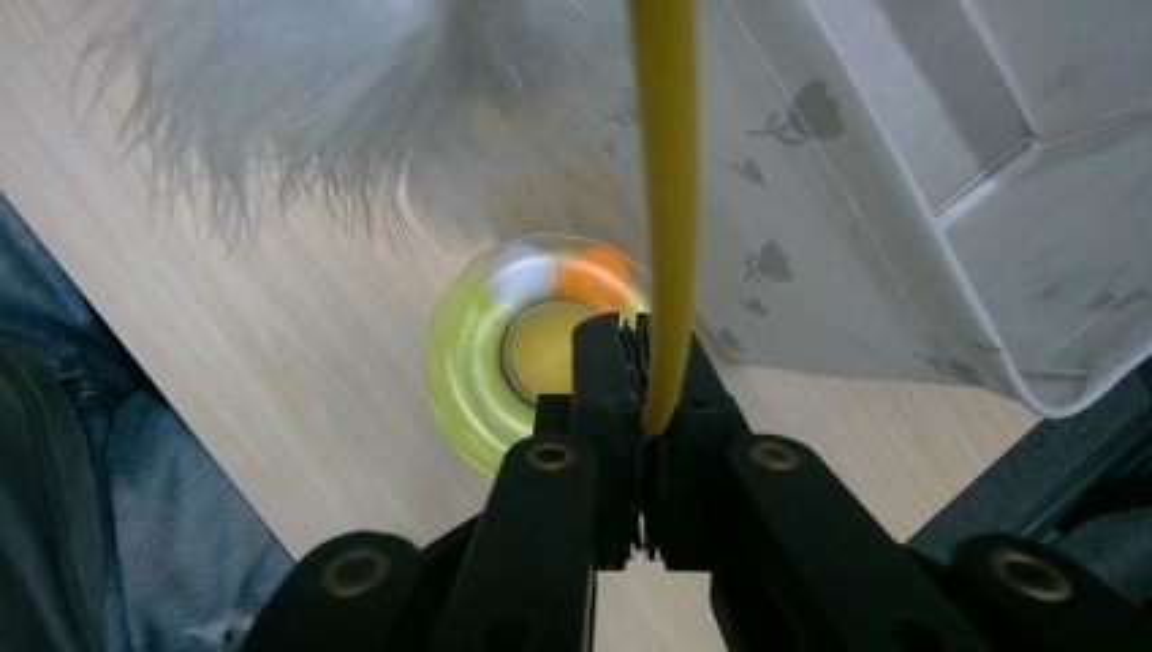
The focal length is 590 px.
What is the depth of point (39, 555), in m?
0.298
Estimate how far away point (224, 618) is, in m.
0.328
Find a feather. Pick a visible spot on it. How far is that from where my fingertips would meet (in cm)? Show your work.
Where the fingertips would meet: pixel (621, 360), depth ≈ 11.2 cm
Feather: pixel (319, 101), depth ≈ 31.7 cm
Forward = object depth - fingertip depth = 31.7 - 11.2 = 20.5 cm
Right of the fingertips ≈ -14.7 cm
Down from the fingertips ≈ -12.7 cm
Distance = sqrt(forward^2 + right^2 + down^2) = sqrt(20.5^2 + (-14.7)^2 + (-12.7)^2) = 28.2 cm
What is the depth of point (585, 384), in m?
0.090
